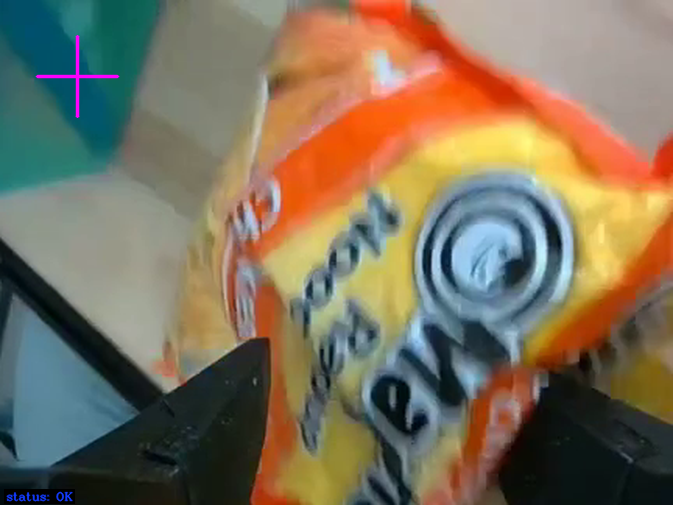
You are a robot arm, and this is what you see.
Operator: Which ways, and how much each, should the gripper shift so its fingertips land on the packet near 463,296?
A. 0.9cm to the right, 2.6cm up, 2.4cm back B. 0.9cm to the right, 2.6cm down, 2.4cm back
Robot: A. 0.9cm to the right, 2.6cm up, 2.4cm back
